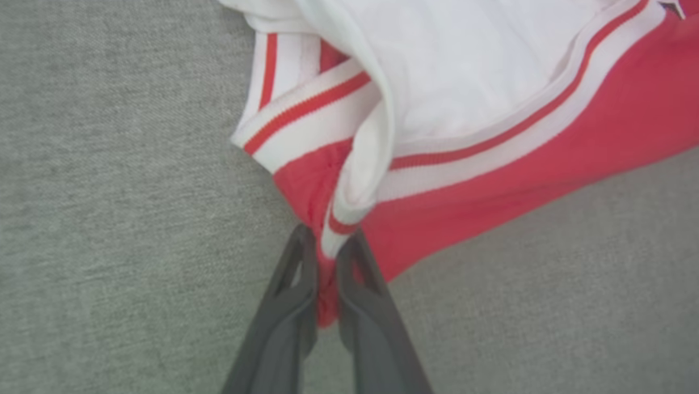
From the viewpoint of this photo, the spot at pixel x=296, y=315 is 7.2 centimetres away.
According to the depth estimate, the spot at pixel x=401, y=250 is 12.8 centimetres from the camera.
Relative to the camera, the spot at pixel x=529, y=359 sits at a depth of 13.7 centimetres.
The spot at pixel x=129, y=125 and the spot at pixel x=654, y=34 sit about 18.8 centimetres from each other.
